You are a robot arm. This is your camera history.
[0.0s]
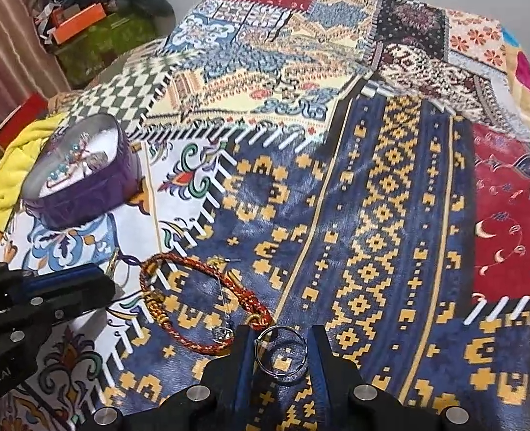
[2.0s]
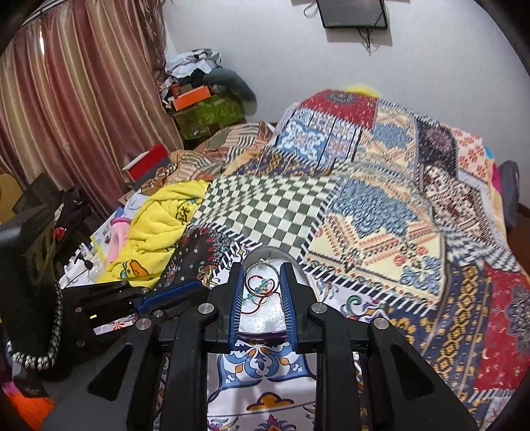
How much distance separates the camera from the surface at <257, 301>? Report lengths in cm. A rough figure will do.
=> About 19 centimetres
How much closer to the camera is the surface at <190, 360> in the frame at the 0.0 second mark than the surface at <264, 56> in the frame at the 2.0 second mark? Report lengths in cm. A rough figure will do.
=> 104 centimetres
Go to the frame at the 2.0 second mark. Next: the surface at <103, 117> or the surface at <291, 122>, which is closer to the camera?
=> The surface at <291, 122>
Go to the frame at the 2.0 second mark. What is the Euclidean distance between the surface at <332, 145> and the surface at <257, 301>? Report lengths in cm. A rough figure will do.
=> About 47 centimetres
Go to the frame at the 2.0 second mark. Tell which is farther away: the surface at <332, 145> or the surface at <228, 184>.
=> The surface at <332, 145>
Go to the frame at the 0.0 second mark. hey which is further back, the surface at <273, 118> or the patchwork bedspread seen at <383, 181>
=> The surface at <273, 118>
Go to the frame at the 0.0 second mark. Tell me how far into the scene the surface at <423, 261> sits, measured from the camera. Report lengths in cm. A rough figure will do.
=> About 13 centimetres
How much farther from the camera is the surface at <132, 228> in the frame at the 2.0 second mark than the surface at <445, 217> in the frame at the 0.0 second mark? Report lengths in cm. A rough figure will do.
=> 34 centimetres
